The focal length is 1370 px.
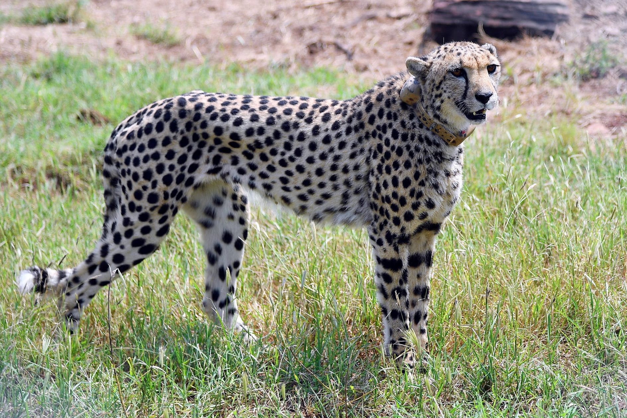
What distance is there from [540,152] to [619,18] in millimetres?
4924

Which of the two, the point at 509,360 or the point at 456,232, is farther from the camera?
the point at 456,232

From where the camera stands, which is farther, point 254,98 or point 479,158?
point 479,158

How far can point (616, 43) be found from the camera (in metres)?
14.9

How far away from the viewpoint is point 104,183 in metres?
8.40

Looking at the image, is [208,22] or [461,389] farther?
[208,22]

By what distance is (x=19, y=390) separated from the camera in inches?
262

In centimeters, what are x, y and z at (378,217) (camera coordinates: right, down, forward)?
(36, 5, 761)

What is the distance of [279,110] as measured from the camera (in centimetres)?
812

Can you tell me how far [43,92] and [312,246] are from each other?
285 inches

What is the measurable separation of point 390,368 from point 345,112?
165 cm

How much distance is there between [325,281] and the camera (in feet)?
27.0

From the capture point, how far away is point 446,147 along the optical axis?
742 centimetres

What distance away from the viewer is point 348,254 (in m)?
9.17

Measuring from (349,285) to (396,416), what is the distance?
1780 mm

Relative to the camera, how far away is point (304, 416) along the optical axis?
730 cm

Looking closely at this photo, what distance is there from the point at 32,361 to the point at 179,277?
191 cm

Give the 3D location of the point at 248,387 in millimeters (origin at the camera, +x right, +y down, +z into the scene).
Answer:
(-342, 942, 7234)

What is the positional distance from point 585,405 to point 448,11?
10.1 metres

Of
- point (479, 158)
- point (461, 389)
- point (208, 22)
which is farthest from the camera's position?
point (208, 22)

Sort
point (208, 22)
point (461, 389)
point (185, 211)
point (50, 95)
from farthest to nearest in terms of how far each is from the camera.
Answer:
1. point (208, 22)
2. point (50, 95)
3. point (185, 211)
4. point (461, 389)

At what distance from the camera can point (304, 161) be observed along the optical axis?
7988 mm

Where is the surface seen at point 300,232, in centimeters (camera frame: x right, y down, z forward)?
(-9, 16, 950)
